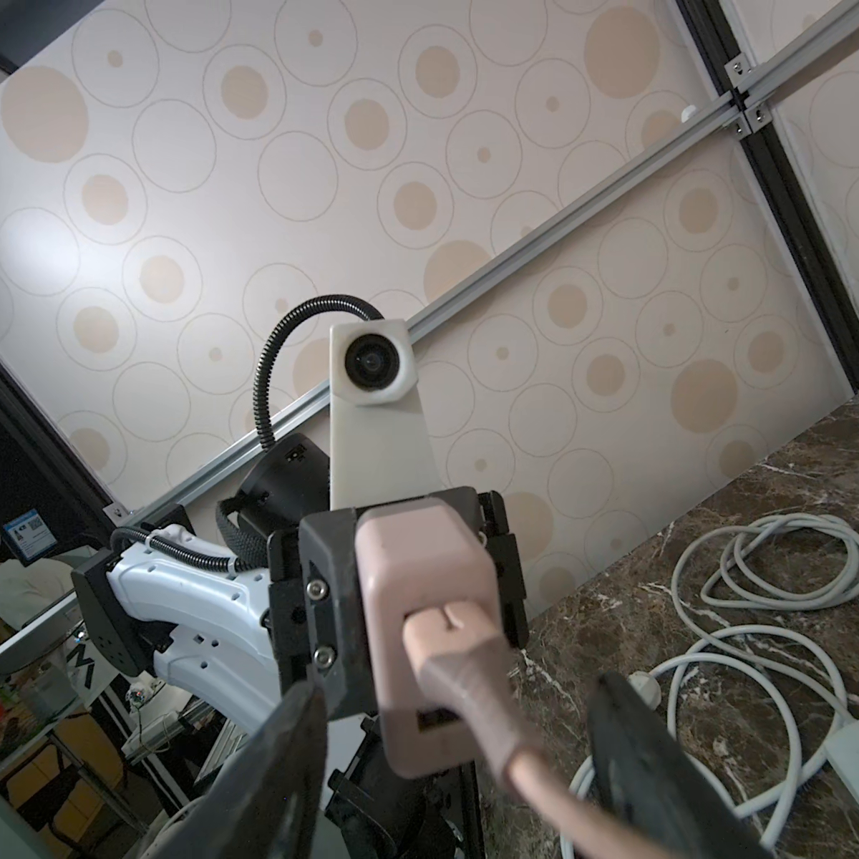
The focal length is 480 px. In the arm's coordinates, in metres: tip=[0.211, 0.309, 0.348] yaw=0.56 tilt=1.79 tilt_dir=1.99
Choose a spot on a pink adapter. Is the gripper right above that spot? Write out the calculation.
Pink adapter: pixel (416, 581)
Going straight down, the gripper lands at: (455, 700)
Gap right in the image: about 0.006 m (measured parallel to the ground, though from here the point appears left of the landing spot)
Gap up in the image: about 0.001 m
Image right, in the arm's axes = (cos(yaw), sin(yaw)) = (cos(0.56), sin(0.56)) = (0.847, 0.531)
Image up, in the arm's axes = (-sin(yaw), cos(yaw)) = (-0.531, 0.847)
Move = gap right * image right + gap up * image up = 0.006 * (0.847, 0.531) + 0.001 * (-0.531, 0.847) = (0.005, 0.004) m
New position = tip + move = (0.211, 0.309) + (0.005, 0.004) = (0.216, 0.313) m
Length of the move = sqrt(0.005^2 + 0.004^2) = 0.006 m
Lined up (within 0.02 m)? 0.006 < 0.02, so yes
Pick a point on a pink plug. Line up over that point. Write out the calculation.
Pink plug: pixel (449, 627)
Going straight down, the gripper lands at: (455, 700)
Gap right in the image: about 0.009 m
Gap up in the image: about -0.007 m (measured parallel to the ground, though from here the point appears above the landing spot)
Image right, in the arm's axes = (cos(yaw), sin(yaw)) = (cos(0.56), sin(0.56)) = (0.847, 0.531)
Image up, in the arm's axes = (-sin(yaw), cos(yaw)) = (-0.531, 0.847)
Move = gap right * image right + gap up * image up = 0.009 * (0.847, 0.531) + (-0.007) * (-0.531, 0.847) = (0.011, -0.001) m
New position = tip + move = (0.211, 0.309) + (0.011, -0.001) = (0.222, 0.308) m
Length of the move = sqrt(0.011^2 + (-0.001)^2) = 0.011 m
Lined up before moving (within 0.02 m)? 0.011 < 0.02, so yes
